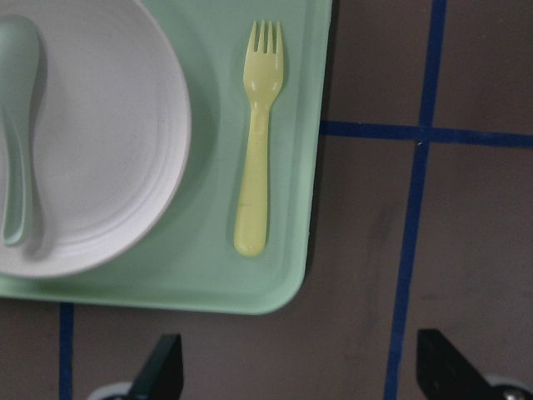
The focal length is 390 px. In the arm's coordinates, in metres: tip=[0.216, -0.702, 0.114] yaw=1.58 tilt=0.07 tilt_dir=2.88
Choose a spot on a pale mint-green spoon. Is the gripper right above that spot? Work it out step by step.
Pale mint-green spoon: at (19, 37)
Going straight down, the gripper lands at: (284, 279)
Error right in the picture ≈ -0.166 m
Error up in the picture ≈ 0.164 m
Picture right, in the arm's axes = (cos(yaw), sin(yaw)) = (cos(1.58), sin(1.58)) = (-0.009, 1.000)
Picture up, in the arm's axes = (-sin(yaw), cos(yaw)) = (-1.000, -0.009)
Move = error right * picture right + error up * picture up = -0.166 * (-0.009, 1.000) + 0.164 * (-1.000, -0.009) = (-0.163, -0.167) m
New position = tip + move = (0.216, -0.702) + (-0.163, -0.167) = (0.053, -0.869) m
Length of the move = sqrt((-0.163)^2 + (-0.167)^2) = 0.233 m
Lined up (within 0.02 m)? 0.233 >= 0.02, so no
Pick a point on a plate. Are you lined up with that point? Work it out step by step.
Plate: at (112, 112)
Going straight down, the gripper lands at: (284, 279)
Error right in the picture ≈ -0.114 m
Error up in the picture ≈ 0.117 m
Picture right, in the arm's axes = (cos(yaw), sin(yaw)) = (cos(1.58), sin(1.58)) = (-0.009, 1.000)
Picture up, in the arm's axes = (-sin(yaw), cos(yaw)) = (-1.000, -0.009)
Move = error right * picture right + error up * picture up = -0.114 * (-0.009, 1.000) + 0.117 * (-1.000, -0.009) = (-0.116, -0.115) m
New position = tip + move = (0.216, -0.702) + (-0.116, -0.115) = (0.100, -0.817) m
Length of the move = sqrt((-0.116)^2 + (-0.115)^2) = 0.163 m
Lined up (within 0.02 m)? 0.163 >= 0.02, so no
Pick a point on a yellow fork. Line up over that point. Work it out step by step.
Yellow fork: at (263, 64)
Going straight down, the gripper lands at: (284, 279)
Error right in the picture ≈ -0.011 m
Error up in the picture ≈ 0.144 m
Picture right, in the arm's axes = (cos(yaw), sin(yaw)) = (cos(1.58), sin(1.58)) = (-0.009, 1.000)
Picture up, in the arm's axes = (-sin(yaw), cos(yaw)) = (-1.000, -0.009)
Move = error right * picture right + error up * picture up = -0.011 * (-0.009, 1.000) + 0.144 * (-1.000, -0.009) = (-0.144, -0.012) m
New position = tip + move = (0.216, -0.702) + (-0.144, -0.012) = (0.072, -0.714) m
Length of the move = sqrt((-0.144)^2 + (-0.012)^2) = 0.144 m
Already lined up (within 0.02 m)? 0.144 >= 0.02, so no
